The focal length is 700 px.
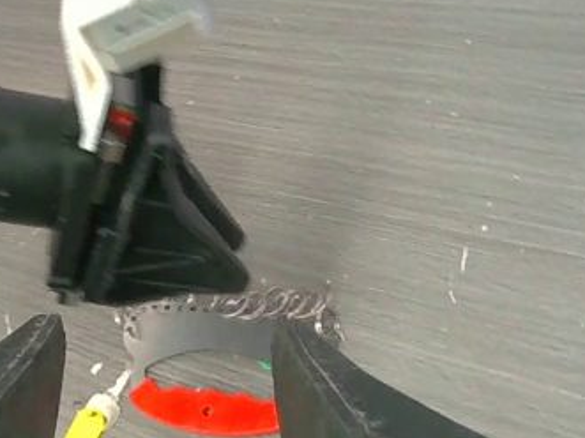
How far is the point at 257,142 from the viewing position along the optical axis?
53.5 centimetres

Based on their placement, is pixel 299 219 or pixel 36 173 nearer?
pixel 36 173

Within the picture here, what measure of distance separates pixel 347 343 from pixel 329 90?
20.0 centimetres

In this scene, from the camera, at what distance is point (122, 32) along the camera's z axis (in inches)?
9.02

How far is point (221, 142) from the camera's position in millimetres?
542

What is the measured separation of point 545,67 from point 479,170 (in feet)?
0.297

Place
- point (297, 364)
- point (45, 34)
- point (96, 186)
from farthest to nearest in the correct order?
point (45, 34) → point (96, 186) → point (297, 364)

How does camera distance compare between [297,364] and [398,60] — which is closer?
[297,364]

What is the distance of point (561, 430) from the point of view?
402 millimetres

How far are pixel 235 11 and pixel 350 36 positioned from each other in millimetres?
108

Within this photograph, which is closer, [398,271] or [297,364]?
[297,364]

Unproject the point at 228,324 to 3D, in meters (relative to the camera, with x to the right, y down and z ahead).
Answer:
(-0.044, 0.072, 0.469)

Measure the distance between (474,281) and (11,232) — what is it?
35.6 centimetres

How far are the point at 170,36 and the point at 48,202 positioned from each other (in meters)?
0.085

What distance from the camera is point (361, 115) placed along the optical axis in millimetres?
527

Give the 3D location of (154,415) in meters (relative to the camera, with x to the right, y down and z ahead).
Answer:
(-0.090, 0.130, 0.444)

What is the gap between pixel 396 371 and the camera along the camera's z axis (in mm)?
434

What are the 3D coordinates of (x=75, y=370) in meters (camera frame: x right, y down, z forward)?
(-0.155, 0.108, 0.476)

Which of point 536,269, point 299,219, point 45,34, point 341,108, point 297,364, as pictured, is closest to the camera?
point 297,364

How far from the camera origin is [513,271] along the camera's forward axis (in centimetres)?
44.9

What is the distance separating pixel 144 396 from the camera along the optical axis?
1.481 ft

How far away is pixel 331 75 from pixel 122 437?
31.0 centimetres

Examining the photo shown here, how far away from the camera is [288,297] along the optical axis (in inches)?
18.53
